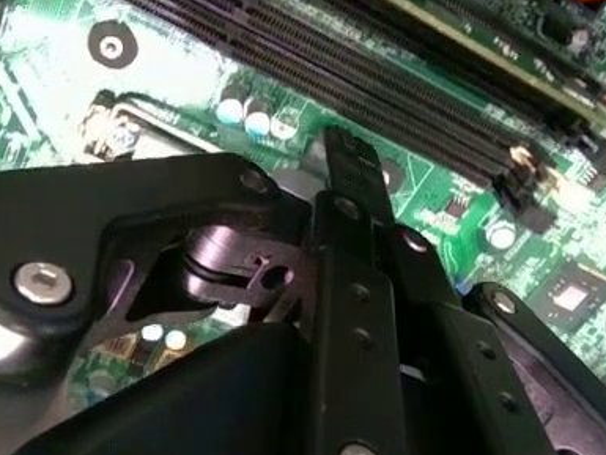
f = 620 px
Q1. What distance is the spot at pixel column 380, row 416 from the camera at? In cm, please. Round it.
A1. 7 cm

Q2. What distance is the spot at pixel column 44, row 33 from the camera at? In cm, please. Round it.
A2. 14 cm

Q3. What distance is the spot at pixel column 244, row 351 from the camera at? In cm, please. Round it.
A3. 8 cm

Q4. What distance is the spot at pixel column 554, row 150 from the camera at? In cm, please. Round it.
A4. 16 cm

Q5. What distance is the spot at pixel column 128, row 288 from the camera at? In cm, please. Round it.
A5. 10 cm

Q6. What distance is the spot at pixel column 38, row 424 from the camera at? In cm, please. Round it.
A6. 7 cm

